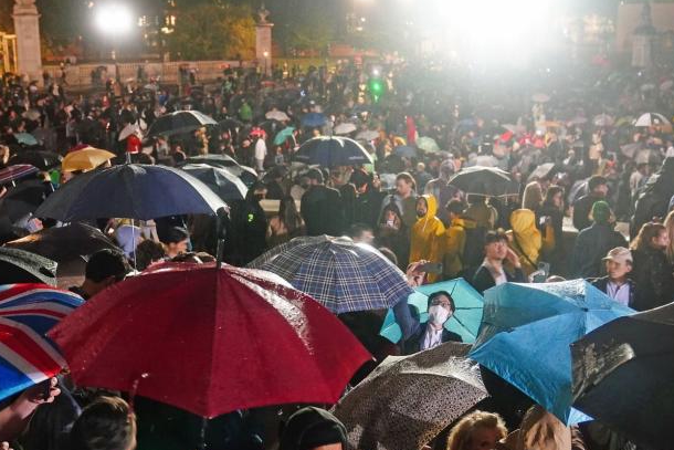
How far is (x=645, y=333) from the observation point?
353 cm

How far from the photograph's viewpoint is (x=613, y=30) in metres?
66.3

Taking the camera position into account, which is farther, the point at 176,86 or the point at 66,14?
the point at 66,14

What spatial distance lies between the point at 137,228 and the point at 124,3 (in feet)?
218

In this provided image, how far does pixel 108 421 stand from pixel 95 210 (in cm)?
357

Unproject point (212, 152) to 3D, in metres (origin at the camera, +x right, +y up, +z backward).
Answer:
(-2.95, 1.73, -20.00)

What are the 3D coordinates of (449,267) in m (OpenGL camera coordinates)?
(1.15, -0.43, -8.69)

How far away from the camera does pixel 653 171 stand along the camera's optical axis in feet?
44.0

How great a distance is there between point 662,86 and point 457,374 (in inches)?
1360

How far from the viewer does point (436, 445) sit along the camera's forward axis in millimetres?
4849

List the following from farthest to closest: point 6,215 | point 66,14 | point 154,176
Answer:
point 66,14, point 6,215, point 154,176

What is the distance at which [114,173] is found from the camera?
653 cm

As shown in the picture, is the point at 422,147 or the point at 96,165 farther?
the point at 422,147

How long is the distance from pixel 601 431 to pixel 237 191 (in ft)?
19.2

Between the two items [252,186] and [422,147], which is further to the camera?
[422,147]

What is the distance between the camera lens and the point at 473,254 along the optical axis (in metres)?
8.74

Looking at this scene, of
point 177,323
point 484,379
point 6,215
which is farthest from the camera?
point 6,215

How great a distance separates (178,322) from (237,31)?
60.0 meters

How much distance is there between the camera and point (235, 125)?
20.8 m

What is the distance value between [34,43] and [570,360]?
46.8 m

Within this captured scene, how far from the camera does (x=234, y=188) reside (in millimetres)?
9694

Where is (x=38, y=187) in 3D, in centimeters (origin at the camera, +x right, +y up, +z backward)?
(-331, 42, -928)

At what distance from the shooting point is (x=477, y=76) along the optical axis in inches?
1791
